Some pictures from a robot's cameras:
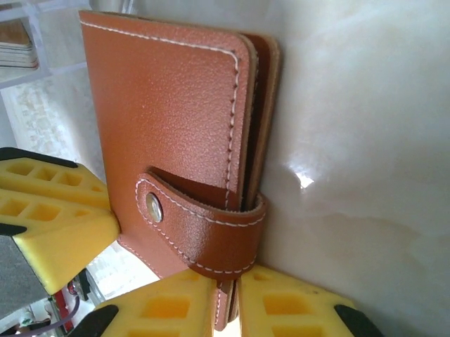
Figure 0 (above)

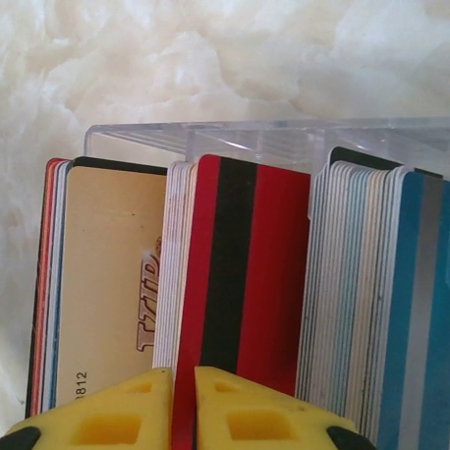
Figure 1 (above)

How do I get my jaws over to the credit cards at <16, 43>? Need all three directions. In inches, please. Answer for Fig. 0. left 2.7, up 2.8 and forward 1.2
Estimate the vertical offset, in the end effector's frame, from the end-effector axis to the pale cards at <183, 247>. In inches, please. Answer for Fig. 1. up 1.2
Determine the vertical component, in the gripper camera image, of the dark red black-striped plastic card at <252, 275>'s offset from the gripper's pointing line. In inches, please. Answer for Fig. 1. up 0.9
